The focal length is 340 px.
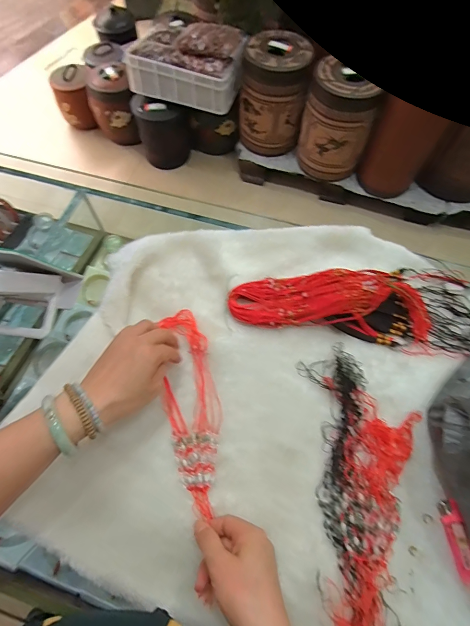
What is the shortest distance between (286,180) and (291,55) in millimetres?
518

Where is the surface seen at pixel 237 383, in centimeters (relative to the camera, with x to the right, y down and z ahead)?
(0.3, 9.4, 45.9)

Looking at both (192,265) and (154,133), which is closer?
(192,265)

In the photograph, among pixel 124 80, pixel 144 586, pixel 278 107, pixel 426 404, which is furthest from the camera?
pixel 124 80

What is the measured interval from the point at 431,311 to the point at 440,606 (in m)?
0.35

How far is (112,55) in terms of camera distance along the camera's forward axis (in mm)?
1880

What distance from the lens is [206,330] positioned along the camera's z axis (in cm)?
48.2

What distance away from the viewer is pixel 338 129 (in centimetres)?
139.5

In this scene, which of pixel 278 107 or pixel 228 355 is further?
pixel 278 107

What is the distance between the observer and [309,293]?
48.1cm

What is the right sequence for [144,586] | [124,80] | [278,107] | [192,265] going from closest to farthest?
[144,586] → [192,265] → [278,107] → [124,80]

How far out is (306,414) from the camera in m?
0.44

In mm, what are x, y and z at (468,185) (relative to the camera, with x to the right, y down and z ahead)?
(999, -546, 1469)

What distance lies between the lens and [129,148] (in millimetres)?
1854

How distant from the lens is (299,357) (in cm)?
47.4

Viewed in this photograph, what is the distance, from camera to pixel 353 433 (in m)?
0.43

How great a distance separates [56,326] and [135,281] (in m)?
0.20

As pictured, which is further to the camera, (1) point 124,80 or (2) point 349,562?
(1) point 124,80

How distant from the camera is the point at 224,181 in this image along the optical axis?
71.01 inches

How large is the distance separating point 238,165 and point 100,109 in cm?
73.2

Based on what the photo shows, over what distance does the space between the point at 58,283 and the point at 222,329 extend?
0.830ft

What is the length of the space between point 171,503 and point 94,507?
0.291ft

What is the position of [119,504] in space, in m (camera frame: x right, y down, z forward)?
(-0.136, 0.226, 0.405)
